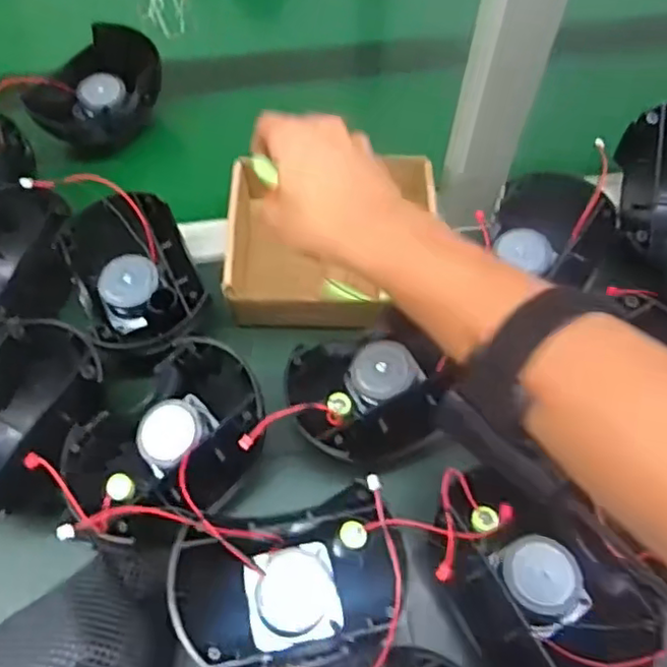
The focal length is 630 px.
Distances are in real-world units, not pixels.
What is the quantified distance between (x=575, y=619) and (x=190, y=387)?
0.29 metres

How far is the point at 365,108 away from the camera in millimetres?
951

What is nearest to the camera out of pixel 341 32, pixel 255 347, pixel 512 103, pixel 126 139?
pixel 512 103

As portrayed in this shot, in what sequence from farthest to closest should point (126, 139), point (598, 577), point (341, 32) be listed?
point (341, 32) > point (126, 139) > point (598, 577)

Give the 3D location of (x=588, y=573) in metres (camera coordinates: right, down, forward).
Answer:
(0.157, 0.148, 0.401)

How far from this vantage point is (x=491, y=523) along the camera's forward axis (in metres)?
0.38

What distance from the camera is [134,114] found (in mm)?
592

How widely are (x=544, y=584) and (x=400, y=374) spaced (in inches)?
6.00

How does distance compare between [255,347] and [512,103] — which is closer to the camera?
[512,103]

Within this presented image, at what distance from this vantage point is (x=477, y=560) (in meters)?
0.38

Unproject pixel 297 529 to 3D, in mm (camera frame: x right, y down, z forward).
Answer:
(-23, 121, 402)

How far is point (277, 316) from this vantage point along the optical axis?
473 millimetres

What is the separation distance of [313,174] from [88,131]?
0.31 metres

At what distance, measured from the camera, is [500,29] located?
38.9cm

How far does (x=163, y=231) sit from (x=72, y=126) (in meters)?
0.17

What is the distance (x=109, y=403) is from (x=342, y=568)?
20.0 cm

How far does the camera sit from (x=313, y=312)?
472 mm

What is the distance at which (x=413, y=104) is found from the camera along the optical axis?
0.93 metres

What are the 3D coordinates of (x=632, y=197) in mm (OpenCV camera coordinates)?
(257, -117, 542)

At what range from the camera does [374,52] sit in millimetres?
894

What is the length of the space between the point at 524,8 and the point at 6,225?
43.7 centimetres

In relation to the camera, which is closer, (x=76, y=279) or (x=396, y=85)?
(x=76, y=279)

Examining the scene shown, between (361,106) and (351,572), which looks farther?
(361,106)
